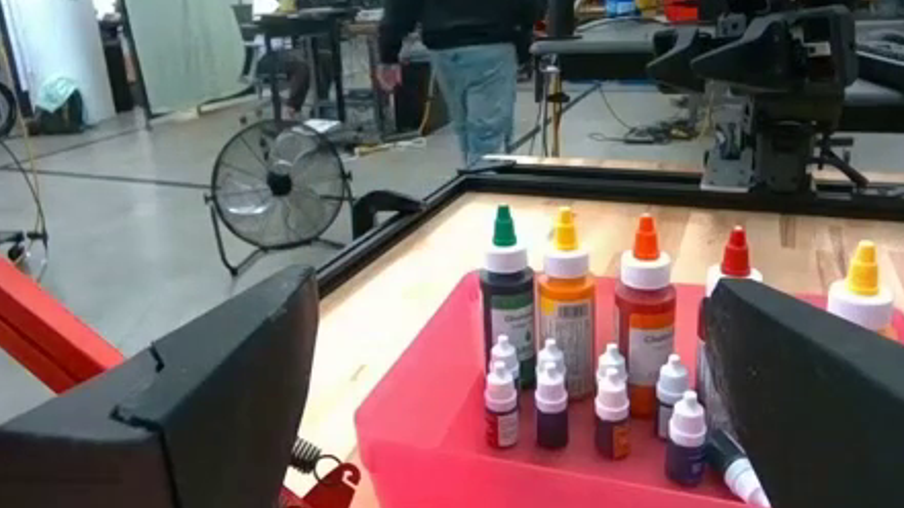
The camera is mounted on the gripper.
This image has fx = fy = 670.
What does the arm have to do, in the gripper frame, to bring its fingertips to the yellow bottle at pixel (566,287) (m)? 0.059 m right, 0.151 m down, 0.278 m forward
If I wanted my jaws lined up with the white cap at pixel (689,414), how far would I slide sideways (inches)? 4.5 in right
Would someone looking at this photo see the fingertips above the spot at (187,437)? yes
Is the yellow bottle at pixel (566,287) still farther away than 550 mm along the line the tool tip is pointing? no
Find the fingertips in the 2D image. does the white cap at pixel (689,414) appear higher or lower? lower
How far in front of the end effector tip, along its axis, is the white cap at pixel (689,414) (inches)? 7.6 in
